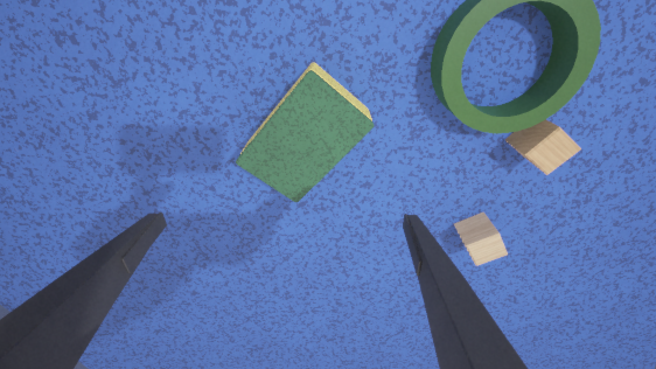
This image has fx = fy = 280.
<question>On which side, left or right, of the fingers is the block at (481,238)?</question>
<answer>right</answer>
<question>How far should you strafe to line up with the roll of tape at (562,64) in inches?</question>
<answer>right 7.1 inches</answer>
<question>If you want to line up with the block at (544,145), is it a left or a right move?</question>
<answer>right</answer>
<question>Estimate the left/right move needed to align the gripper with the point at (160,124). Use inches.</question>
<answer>left 4.9 inches</answer>
